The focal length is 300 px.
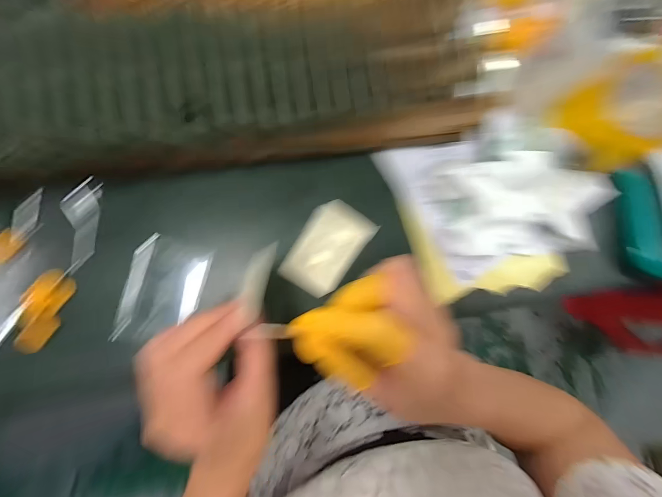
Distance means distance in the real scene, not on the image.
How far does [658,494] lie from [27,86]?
0.497 meters

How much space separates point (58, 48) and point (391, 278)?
0.255 meters

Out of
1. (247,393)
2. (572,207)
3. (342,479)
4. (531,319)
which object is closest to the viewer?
(247,393)

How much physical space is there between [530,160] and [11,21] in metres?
0.444

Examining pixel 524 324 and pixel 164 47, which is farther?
pixel 524 324

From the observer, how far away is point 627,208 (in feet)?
1.116

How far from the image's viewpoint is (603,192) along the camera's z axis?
0.337m

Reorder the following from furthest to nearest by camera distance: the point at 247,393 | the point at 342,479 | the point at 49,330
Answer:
1. the point at 49,330
2. the point at 342,479
3. the point at 247,393

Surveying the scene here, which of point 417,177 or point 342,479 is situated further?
point 417,177

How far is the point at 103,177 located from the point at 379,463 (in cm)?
35.5

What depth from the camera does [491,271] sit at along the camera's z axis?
1.074 ft

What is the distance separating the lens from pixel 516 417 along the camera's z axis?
0.247 meters

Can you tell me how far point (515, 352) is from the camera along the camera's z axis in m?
1.095

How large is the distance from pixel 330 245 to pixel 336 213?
35 mm

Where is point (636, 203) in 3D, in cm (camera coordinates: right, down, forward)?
(35.2, -5.2, 34.2)

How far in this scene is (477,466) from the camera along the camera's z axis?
23.1 centimetres

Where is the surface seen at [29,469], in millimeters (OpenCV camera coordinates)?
(-945, 692, 929)

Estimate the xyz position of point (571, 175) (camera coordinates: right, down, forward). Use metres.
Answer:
(0.269, -0.082, 0.333)

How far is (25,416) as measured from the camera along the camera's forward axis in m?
0.937

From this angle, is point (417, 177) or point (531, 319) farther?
point (531, 319)

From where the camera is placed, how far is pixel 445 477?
232 millimetres

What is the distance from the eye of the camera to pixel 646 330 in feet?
3.647

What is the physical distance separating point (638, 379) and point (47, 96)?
1.871 m
